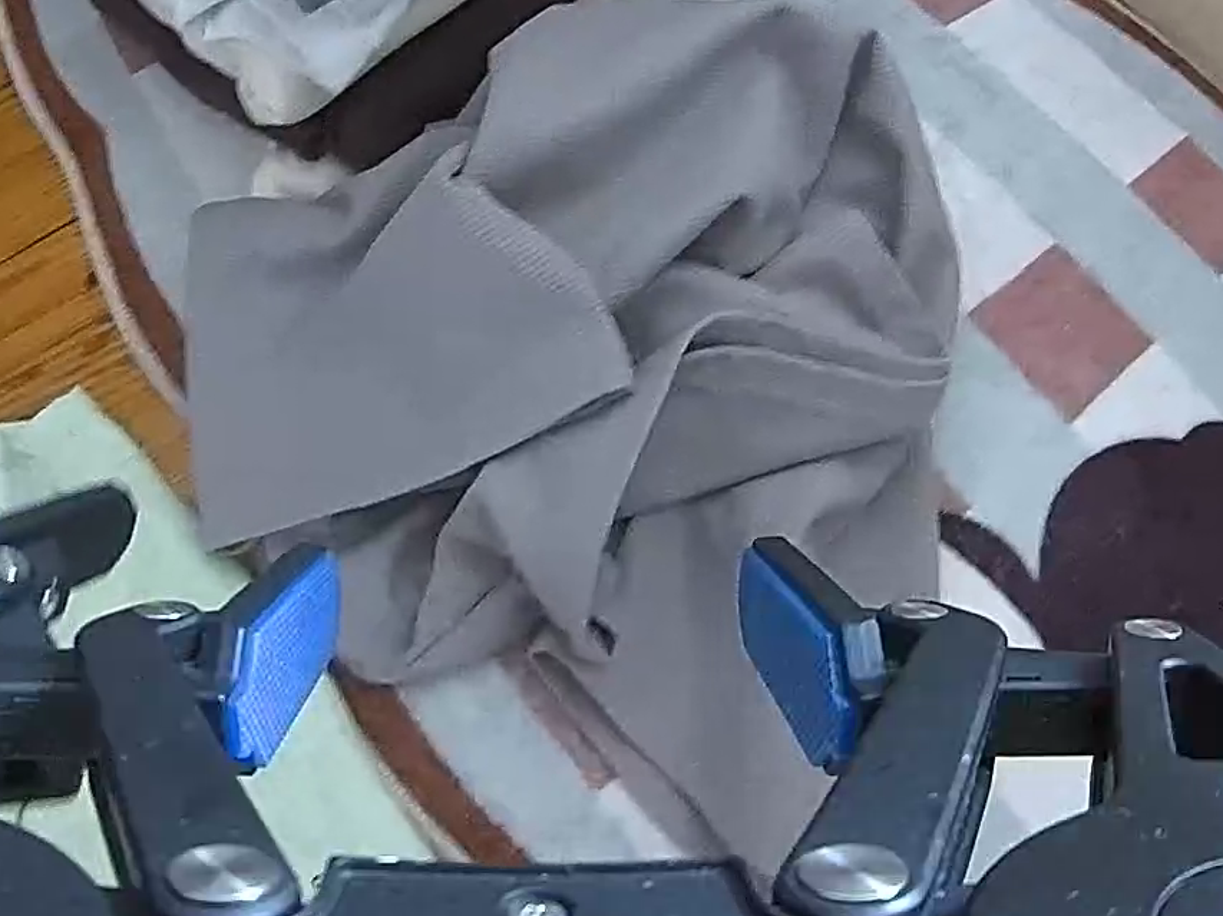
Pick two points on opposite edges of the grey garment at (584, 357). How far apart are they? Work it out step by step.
Physical size ≈ 28.7 cm
Edges: (434, 670), (756, 1)
Apparent size = √((756 − 434)² + (670 − 1)²) = 742 px
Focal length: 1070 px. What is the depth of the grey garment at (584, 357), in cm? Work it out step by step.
Distance from the camera = focal length × physical size / apparent size = 1070 × 28.7 / 742 = 41.4 cm
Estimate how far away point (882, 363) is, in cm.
38.0
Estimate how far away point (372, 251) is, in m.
0.396
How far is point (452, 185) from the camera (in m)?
0.374
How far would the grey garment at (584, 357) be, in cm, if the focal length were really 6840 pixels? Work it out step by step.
Distance from the camera = focal length × physical size / apparent size = 6840 × 28.7 / 742 = 264.6 cm
